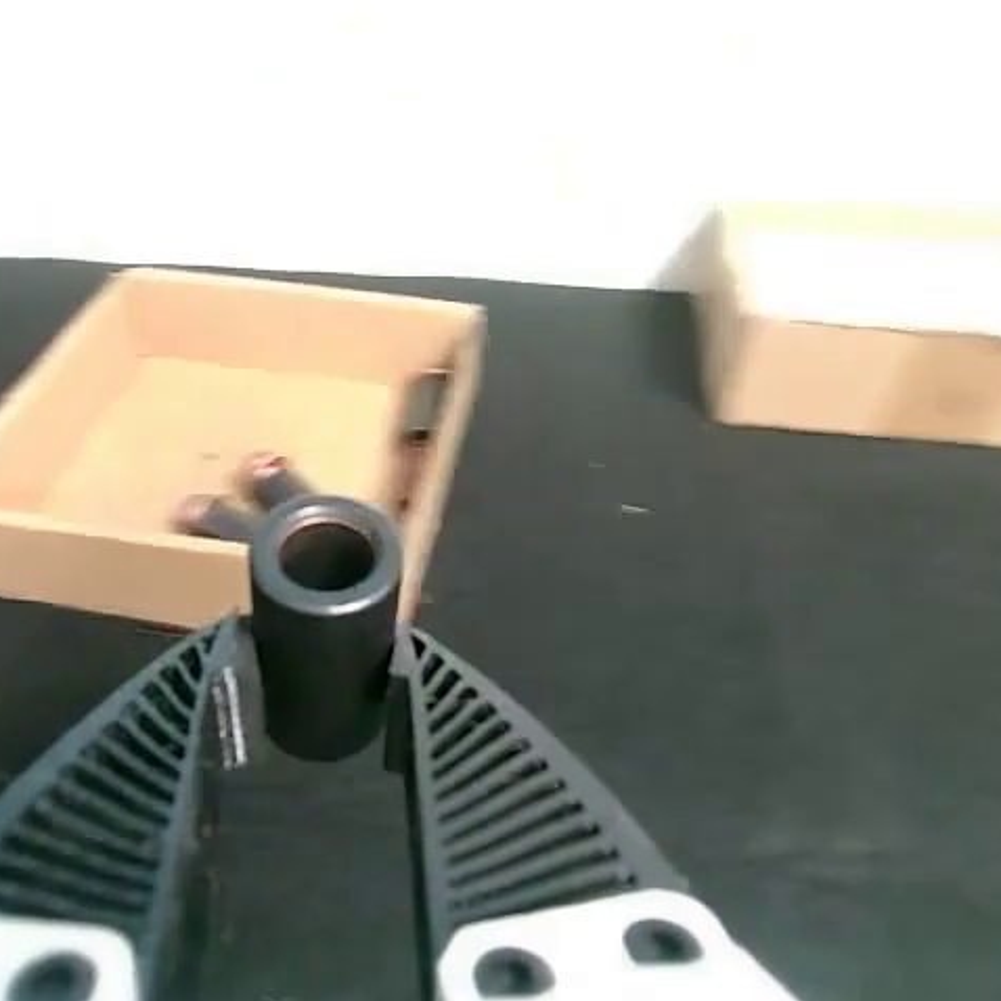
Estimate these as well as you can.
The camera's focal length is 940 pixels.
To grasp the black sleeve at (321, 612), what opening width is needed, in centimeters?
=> 1.8 centimeters
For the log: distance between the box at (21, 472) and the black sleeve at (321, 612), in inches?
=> 10.5 inches
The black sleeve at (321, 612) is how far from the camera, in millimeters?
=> 107 millimeters
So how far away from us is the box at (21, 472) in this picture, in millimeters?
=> 342 millimeters
